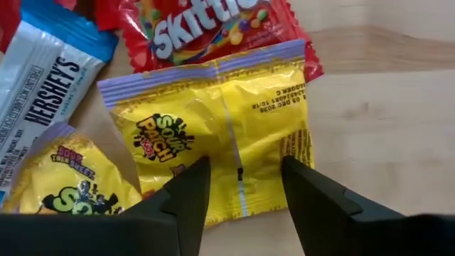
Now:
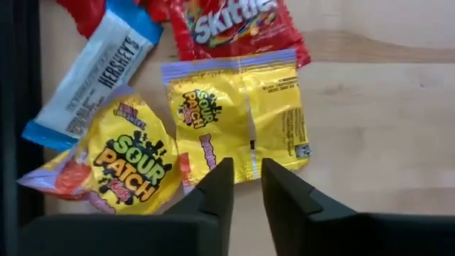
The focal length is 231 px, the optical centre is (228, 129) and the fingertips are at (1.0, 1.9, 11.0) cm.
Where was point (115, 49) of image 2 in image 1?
[43, 75]
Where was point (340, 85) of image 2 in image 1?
[365, 104]
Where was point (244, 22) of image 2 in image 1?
[221, 26]
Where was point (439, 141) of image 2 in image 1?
out of view
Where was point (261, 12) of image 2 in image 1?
[246, 9]
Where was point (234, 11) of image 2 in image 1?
[203, 12]
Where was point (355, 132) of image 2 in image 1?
[386, 169]
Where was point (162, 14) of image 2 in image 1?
[114, 18]
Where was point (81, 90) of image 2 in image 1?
[0, 133]
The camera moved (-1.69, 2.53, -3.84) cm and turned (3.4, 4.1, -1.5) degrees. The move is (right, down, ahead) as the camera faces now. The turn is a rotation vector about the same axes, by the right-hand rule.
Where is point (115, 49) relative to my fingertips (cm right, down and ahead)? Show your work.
Match in image 1: (43, 75)
Lens distortion: small
Corrected for the turn = (43, 75) rotated by (-3.4, -4.1, 1.5) degrees = (18, 81)
Shift in x = 18 - 115 = -97 px
Pixels from centre = 18 - 228 = -210 px
Depth = (focal length * move right - pixels from centre * move ahead) / shift = (231 * (-1.69) - (-210) * (-3.84)) / (-97) = (-390.39 - 806.4) / (-97) = -1196.79 / (-97) = 12.3 cm
Right of the camera = (x - centre x) * depth / focal length = (115 - 228) * 12.3 / 231 = -6.0 cm
Down from the camera = (y - centre y) * depth / focal length = (49 - 129) * 12.3 / 231 = -4.3 cm
From the fingertips = (right, down, depth) - fingertips = (-6.0, -4.3, 12.3) - (1.0, 1.9, 11.0) = (-7.0, -6.2, 1.3) cm
Is that point where the fingertips would close? no
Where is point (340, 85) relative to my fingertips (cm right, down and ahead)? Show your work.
Match in image 1: (365, 104)
Lens distortion: small
Corrected for the turn = (365, 104) rotated by (-3.4, -4.1, 1.5) degrees = (343, 122)
Shift in y = 122 - 85 = 37 px
Pixels from centre = 122 - 129 = -7 px
Depth = (focal length * move down - pixels from centre * move ahead) / shift = (231 * 2.53 - (-7) * (-3.84)) / 37 = (584.43 - 26.88) / 37 = 557.55 / 37 = 15.1 cm
Right of the camera = (x - centre x) * depth / focal length = (340 - 228) * 15.1 / 231 = 7.3 cm
Down from the camera = (y - centre y) * depth / focal length = (85 - 129) * 15.1 / 231 = -2.9 cm
From the fingertips = (right, down, depth) - fingertips = (7.3, -2.9, 15.1) - (1.0, 1.9, 11.0) = (6.3, -4.8, 4.1) cm
Is that point where the fingertips would close? no
